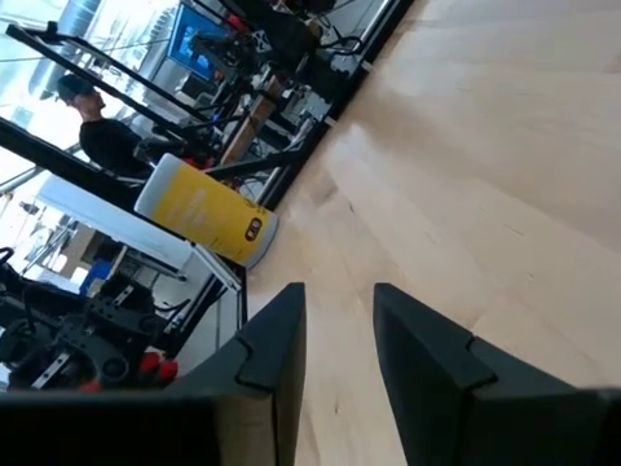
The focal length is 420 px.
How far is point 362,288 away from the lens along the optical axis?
38.6 cm

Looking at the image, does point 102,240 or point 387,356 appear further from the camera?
point 102,240

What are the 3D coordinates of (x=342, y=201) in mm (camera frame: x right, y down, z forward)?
(39, -40, 528)

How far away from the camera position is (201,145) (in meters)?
2.119

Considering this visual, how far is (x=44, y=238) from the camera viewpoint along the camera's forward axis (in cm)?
508.5

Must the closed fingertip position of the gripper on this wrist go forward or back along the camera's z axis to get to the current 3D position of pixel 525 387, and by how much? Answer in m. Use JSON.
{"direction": "back", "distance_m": 0.051}

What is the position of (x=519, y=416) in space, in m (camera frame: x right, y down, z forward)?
(0.024, 0.021, 0.048)

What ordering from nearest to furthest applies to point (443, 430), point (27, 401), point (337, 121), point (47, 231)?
point (27, 401) < point (443, 430) < point (337, 121) < point (47, 231)

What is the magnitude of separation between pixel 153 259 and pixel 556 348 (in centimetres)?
612.1

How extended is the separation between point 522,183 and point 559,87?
0.078 metres

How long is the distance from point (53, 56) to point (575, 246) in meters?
2.256

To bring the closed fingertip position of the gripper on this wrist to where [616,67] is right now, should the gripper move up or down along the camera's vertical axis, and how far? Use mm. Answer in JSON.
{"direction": "up", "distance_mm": 119}

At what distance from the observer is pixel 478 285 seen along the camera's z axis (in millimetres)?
269

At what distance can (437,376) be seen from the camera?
0.223 feet

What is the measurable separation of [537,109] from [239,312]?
1.647ft

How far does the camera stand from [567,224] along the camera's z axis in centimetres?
23.5

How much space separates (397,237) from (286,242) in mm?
279

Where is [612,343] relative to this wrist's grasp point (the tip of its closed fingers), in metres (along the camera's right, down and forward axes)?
(0.124, 0.031, 0.076)

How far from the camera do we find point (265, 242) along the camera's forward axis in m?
0.690

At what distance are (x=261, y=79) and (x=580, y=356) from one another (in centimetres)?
207.0

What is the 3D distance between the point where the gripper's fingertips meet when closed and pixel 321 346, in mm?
303

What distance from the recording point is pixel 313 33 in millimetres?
682

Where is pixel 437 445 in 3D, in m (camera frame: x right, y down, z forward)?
(0.021, 0.035, 0.069)

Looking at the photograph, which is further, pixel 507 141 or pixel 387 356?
pixel 507 141

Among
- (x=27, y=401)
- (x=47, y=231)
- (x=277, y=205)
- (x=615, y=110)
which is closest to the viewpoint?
(x=27, y=401)

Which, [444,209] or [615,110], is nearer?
[615,110]

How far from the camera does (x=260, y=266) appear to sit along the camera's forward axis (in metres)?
0.689
